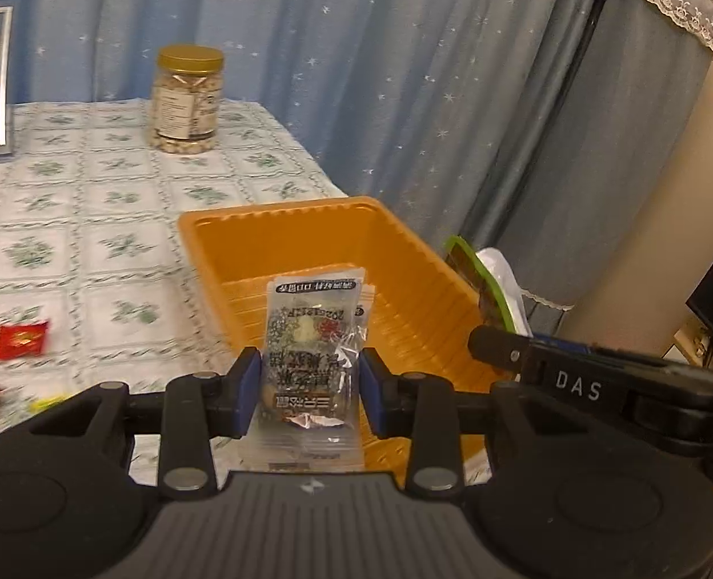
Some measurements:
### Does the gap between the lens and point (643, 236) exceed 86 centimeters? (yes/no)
Yes.

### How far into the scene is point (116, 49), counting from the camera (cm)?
Approximately 58.9 centimeters.

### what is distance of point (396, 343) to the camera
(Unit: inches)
Approximately 15.4 inches.

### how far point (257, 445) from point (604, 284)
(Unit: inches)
Approximately 64.0 inches.

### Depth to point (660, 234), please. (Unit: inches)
Approximately 48.1 inches.

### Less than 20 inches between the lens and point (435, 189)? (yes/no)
No.

